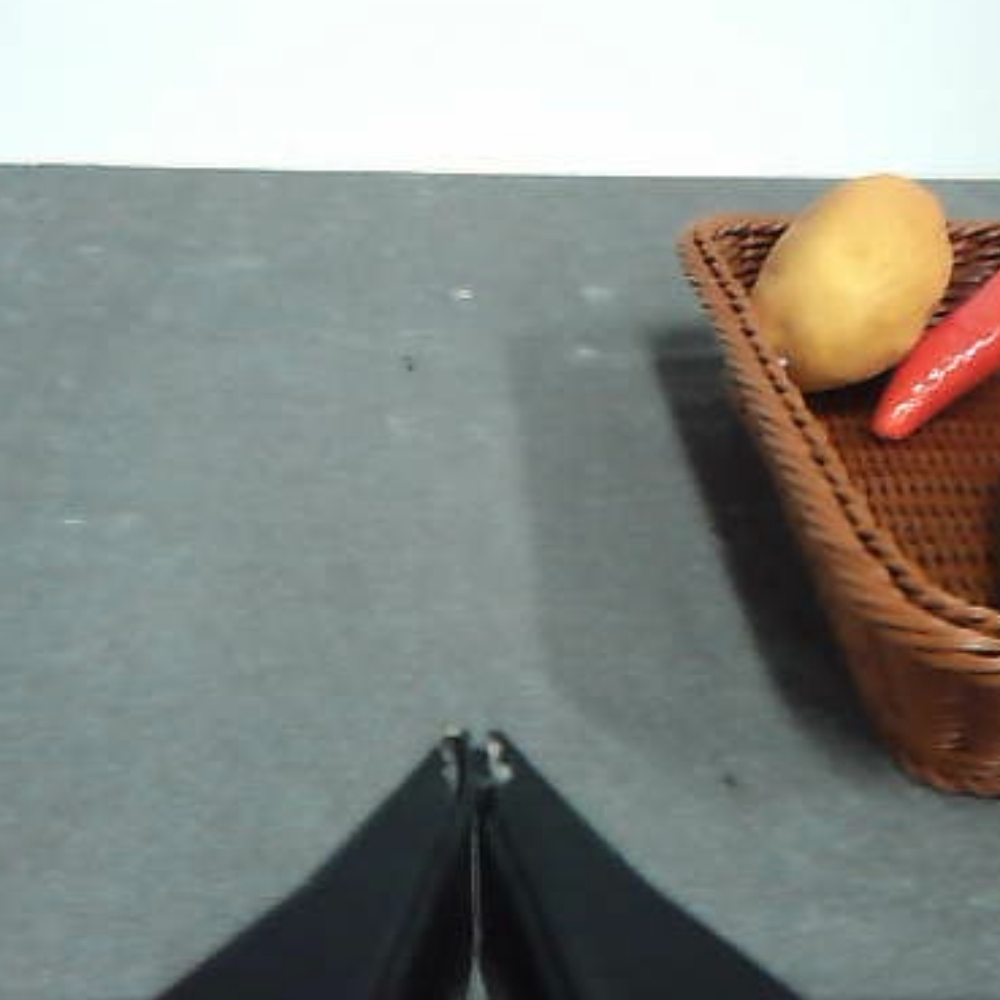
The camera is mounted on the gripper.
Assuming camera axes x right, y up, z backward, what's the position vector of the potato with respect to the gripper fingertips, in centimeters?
[13.0, 11.2, -29.1]
